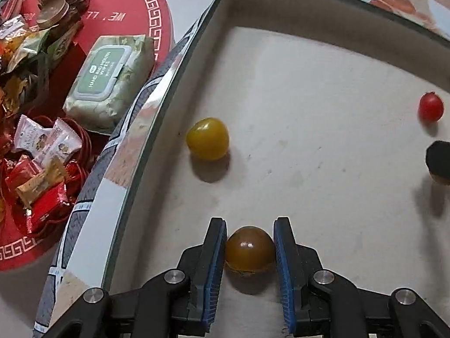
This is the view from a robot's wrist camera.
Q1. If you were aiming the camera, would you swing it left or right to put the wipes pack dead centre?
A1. left

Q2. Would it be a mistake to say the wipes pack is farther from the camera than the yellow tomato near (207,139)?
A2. no

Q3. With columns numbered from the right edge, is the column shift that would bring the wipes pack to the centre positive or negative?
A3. negative

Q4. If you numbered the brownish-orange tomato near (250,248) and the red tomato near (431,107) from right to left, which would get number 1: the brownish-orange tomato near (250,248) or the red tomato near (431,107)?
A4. the red tomato

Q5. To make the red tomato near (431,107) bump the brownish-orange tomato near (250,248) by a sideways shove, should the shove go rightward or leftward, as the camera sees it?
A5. leftward

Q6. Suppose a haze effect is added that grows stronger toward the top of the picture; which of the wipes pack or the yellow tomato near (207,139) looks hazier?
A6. the wipes pack

